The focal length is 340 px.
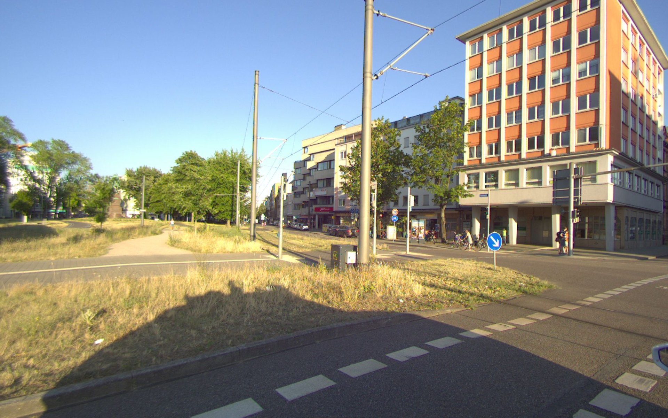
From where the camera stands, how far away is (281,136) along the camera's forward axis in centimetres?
2412

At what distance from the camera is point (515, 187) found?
33.9m

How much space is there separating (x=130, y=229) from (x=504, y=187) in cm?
3658

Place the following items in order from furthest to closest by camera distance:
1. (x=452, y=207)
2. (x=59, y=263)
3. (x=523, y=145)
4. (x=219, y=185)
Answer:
(x=219, y=185) → (x=452, y=207) → (x=523, y=145) → (x=59, y=263)

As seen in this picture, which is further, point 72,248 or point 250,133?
point 250,133

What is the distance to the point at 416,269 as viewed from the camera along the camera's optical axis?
9.94 meters

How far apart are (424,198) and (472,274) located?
42764 mm

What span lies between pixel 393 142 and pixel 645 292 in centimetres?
3924

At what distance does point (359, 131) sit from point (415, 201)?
44.2 m

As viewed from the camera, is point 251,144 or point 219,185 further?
point 219,185

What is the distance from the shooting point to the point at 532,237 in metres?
38.8

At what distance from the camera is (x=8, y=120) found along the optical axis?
70.8m

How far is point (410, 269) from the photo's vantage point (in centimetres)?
994

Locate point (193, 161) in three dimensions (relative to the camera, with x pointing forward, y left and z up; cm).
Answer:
(7894, 3302, 1100)

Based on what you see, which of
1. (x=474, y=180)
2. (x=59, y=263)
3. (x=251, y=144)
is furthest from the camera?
(x=474, y=180)

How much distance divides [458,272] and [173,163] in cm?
7892

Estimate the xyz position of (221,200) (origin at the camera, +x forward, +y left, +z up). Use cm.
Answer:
(7122, 2397, 222)

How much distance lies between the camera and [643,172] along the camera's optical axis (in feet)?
129

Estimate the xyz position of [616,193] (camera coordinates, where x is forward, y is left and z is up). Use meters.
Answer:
(31.62, -25.83, 1.57)

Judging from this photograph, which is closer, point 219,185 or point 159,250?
point 159,250

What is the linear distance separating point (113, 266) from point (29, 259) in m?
3.77

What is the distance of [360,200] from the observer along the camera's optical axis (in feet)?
30.0

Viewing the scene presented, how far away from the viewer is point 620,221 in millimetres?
34192
